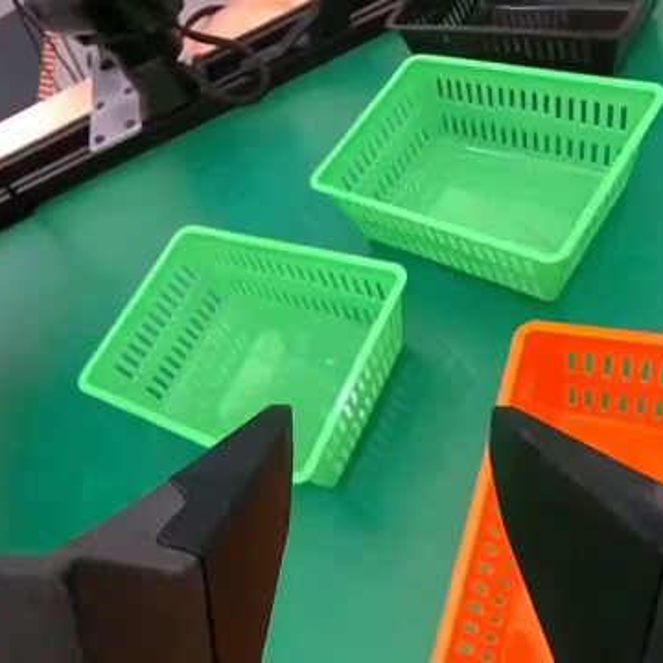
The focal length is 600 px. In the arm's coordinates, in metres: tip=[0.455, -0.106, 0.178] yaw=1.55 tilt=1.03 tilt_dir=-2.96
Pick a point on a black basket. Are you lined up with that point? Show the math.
Black basket: pixel (573, 35)
Spot straight below the gripper: (496, 618)
Gap right in the picture ≈ 0.093 m
Gap up in the picture ≈ 0.280 m
Picture right, in the arm's axes = (cos(yaw), sin(yaw)) = (cos(1.55), sin(1.55)) = (0.021, 1.000)
Picture up, in the arm's axes = (-sin(yaw), cos(yaw)) = (-1.000, 0.021)
Move = gap right * picture right + gap up * picture up = 0.093 * (0.021, 1.000) + 0.280 * (-1.000, 0.021) = (-0.278, 0.099) m
New position = tip + move = (0.455, -0.106) + (-0.278, 0.099) = (0.177, -0.007) m
Length of the move = sqrt((-0.278)^2 + 0.099^2) = 0.295 m
Lined up (within 0.02 m)? 0.295 >= 0.02, so no
